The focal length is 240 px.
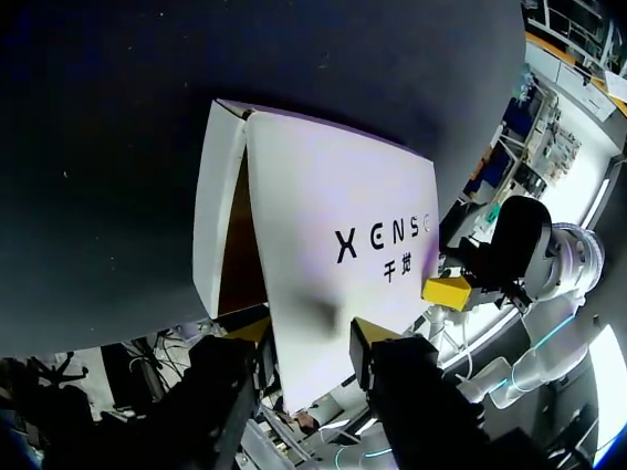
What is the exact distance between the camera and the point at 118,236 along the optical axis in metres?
0.11

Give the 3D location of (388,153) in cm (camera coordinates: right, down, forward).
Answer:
(4.5, -5.0, 13.0)

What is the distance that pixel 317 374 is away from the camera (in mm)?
106

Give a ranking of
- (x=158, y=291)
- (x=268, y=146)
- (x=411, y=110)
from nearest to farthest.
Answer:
(x=268, y=146) → (x=158, y=291) → (x=411, y=110)

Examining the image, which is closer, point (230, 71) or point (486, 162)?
point (230, 71)

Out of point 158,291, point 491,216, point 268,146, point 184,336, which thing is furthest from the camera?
point 491,216

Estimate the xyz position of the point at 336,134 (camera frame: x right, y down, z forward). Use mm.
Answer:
(11, -46, 101)

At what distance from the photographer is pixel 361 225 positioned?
0.381 feet

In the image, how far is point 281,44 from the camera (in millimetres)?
93

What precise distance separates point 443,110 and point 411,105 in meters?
0.08

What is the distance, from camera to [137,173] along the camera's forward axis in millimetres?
95

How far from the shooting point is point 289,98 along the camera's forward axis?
0.12 metres

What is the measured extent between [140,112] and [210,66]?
0.130 feet

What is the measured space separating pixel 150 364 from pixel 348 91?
4.671 ft

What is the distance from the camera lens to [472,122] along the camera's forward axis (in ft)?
1.01

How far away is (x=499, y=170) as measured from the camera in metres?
3.00

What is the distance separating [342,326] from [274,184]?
79mm

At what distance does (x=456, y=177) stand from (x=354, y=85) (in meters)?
0.41

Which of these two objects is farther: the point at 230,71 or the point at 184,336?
the point at 184,336

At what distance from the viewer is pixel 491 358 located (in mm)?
3309

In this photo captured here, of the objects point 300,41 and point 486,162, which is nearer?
point 300,41

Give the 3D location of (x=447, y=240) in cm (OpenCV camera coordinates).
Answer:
(71.8, 3.0, 110.9)

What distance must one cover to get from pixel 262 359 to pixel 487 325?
17.472 feet
